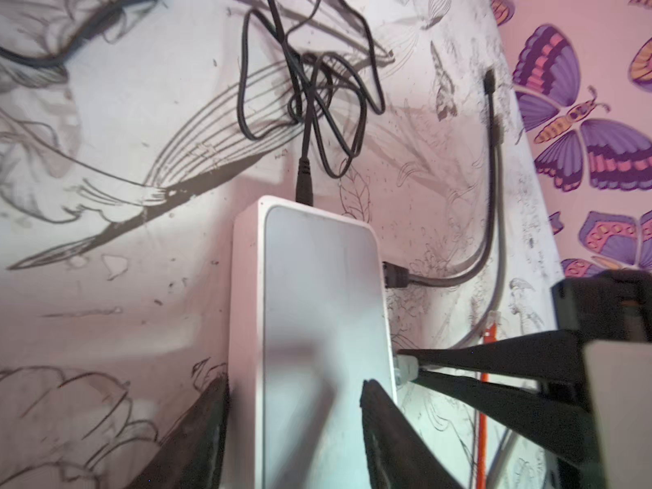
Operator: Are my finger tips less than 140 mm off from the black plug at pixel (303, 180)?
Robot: yes
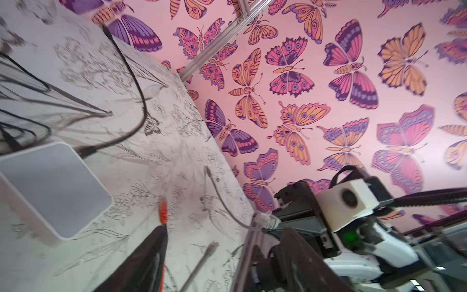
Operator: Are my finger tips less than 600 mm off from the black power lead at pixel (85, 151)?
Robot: yes
